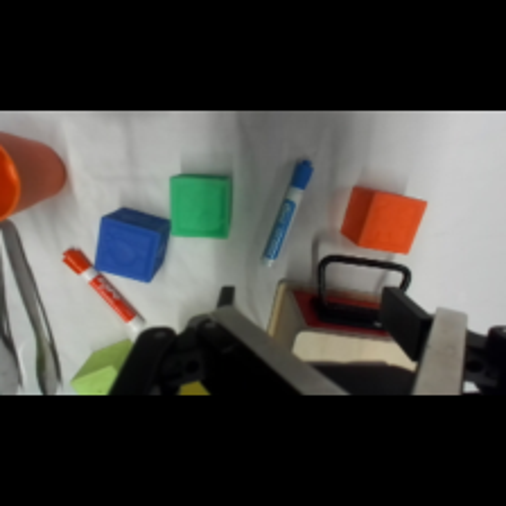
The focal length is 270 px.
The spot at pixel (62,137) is 0 millimetres above the table.
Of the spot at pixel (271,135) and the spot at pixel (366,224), the spot at pixel (366,224) is higher.
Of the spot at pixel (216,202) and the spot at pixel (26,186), the spot at pixel (26,186) is higher.
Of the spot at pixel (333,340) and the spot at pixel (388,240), the spot at pixel (388,240) is lower.
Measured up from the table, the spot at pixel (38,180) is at 52 millimetres.
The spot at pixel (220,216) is 49 millimetres above the table.
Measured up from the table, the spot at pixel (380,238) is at 51 millimetres.
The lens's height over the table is 308 millimetres.
